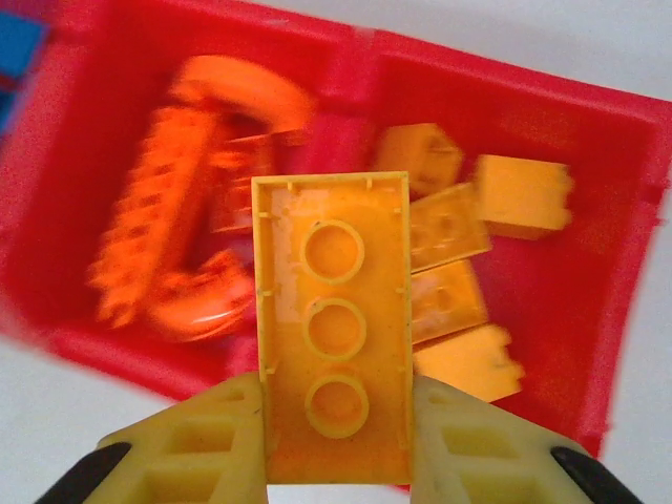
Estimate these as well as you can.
**If this photo were cut into a left photo and a right photo, which one, right or left, would the small yellow plastic brick at [521, 191] mostly fit into?**
Right

**A vertical line sweeps across the photo from right to left. Which does it reach last, the yellow lego at [332, 263] or the small yellow plastic brick at [521, 191]?**
The yellow lego

